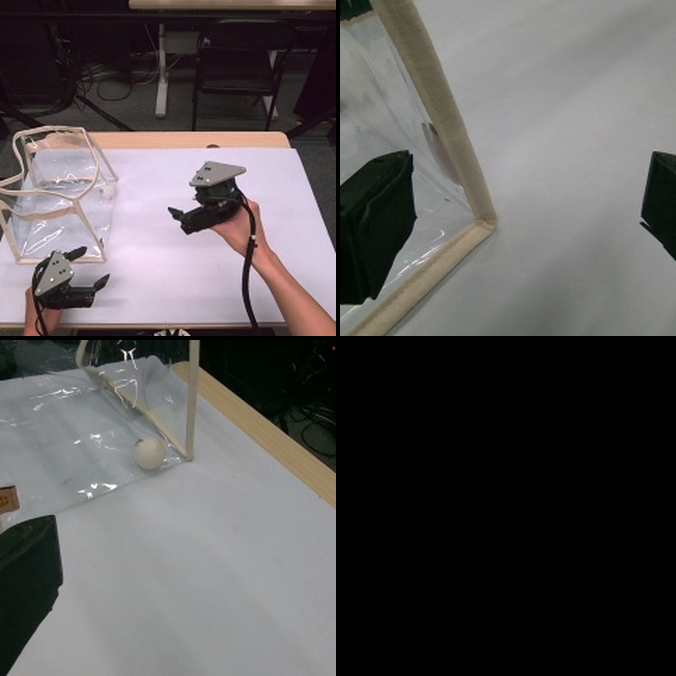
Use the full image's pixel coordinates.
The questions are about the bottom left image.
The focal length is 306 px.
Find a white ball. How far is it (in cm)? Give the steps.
Location: (150, 452)
Edges: (133, 452), (167, 452)
Span in the image = 167 - 133 = 34 px
True span ≈ 4.0 cm
Depth = focal length * true span / span in the image = 306 * 4.0 / 34 = 36.0 cm
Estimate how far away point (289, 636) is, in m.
0.279
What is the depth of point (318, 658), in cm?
27.0
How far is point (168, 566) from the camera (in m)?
0.304
